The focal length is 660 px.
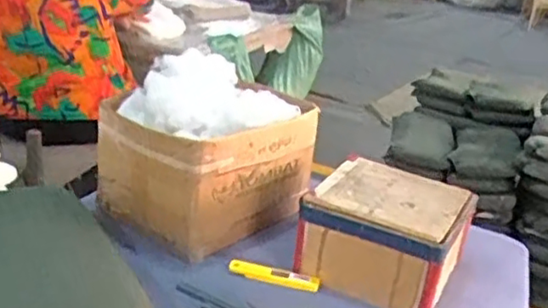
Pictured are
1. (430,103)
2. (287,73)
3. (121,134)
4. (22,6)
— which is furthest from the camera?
(287,73)

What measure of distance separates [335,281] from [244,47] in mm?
1724

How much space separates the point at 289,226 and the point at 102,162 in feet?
1.122

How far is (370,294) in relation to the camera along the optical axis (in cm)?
95.3

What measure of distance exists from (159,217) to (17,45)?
130.5cm

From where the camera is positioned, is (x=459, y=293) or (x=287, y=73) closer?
(x=459, y=293)

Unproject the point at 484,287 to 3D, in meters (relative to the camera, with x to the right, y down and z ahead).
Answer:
(0.336, 0.212, 1.062)

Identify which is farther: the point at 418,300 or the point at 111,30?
the point at 111,30

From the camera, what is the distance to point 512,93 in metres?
2.689

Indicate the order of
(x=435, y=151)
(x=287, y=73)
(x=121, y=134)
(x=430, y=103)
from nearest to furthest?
(x=121, y=134)
(x=435, y=151)
(x=430, y=103)
(x=287, y=73)

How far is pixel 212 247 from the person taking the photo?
102.1 centimetres

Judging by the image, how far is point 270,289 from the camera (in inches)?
36.66

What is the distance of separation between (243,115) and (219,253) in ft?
0.711

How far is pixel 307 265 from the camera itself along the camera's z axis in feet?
3.236

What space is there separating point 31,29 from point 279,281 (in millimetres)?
1370

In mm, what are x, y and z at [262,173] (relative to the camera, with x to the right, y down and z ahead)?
(-17, 31, 1039)

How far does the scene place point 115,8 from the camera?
2009mm

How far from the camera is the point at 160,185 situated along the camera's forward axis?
3.094ft

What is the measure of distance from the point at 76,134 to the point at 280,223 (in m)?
1.195

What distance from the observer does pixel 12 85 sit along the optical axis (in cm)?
208.8

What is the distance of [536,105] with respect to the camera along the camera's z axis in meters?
2.620

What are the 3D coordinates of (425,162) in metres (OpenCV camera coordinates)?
(0.509, 0.030, 2.239)

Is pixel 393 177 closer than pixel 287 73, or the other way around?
pixel 393 177
